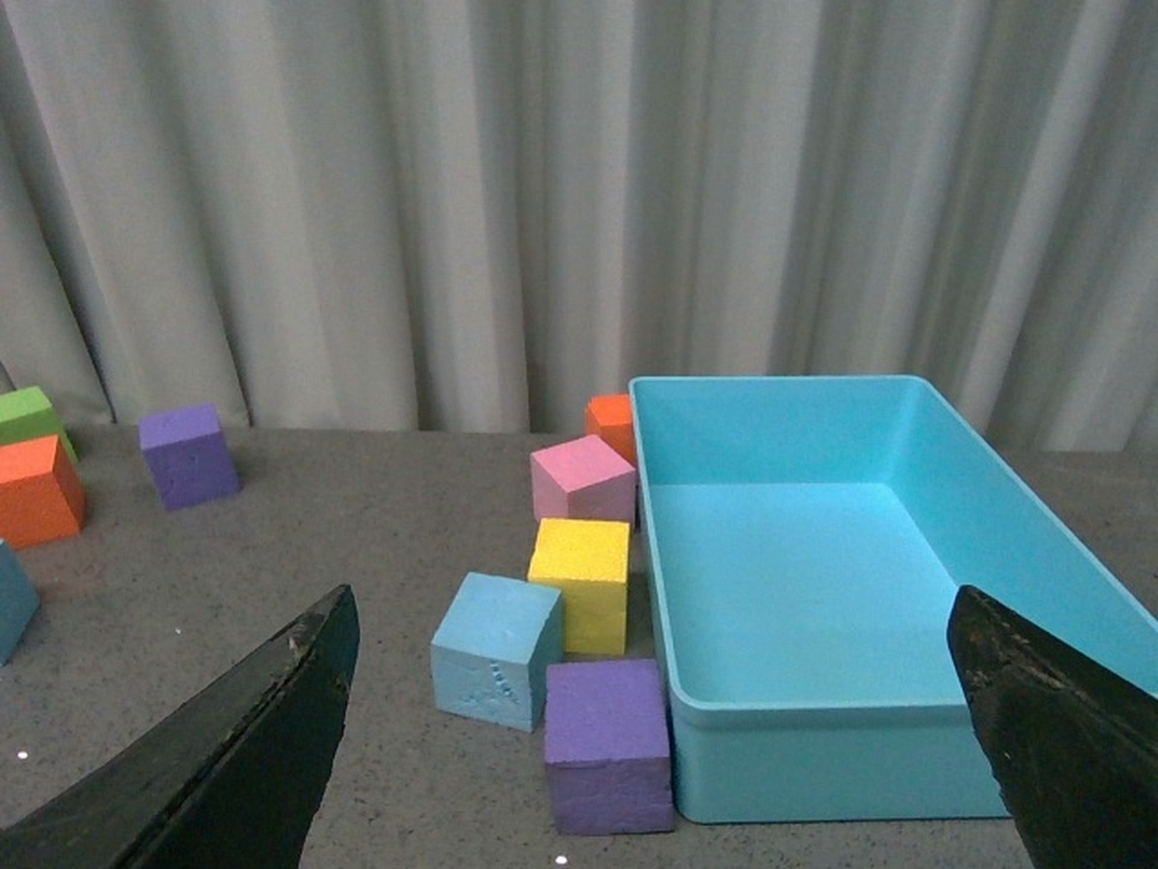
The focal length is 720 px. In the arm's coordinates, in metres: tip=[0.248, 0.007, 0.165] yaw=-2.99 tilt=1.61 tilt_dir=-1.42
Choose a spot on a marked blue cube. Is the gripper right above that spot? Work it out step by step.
Marked blue cube: pixel (496, 641)
Where the gripper would land: below the picture
Error right in the picture ≈ -0.061 m
Error up in the picture ≈ 0.222 m
Picture right, in the arm's axes = (cos(yaw), sin(yaw)) = (cos(-2.99), sin(-2.99)) = (-0.989, -0.151)
Picture up, in the arm's axes = (-sin(yaw), cos(yaw)) = (0.151, -0.989)
Move = error right * picture right + error up * picture up = -0.061 * (-0.989, -0.151) + 0.222 * (0.151, -0.989) = (0.094, -0.210) m
Target = tip + move = (0.248, 0.007) + (0.094, -0.210) = (0.342, -0.203) m
Length of the move = sqrt(0.094^2 + (-0.210)^2) = 0.230 m
Lined up (within 0.02 m)? 0.230 >= 0.02, so no
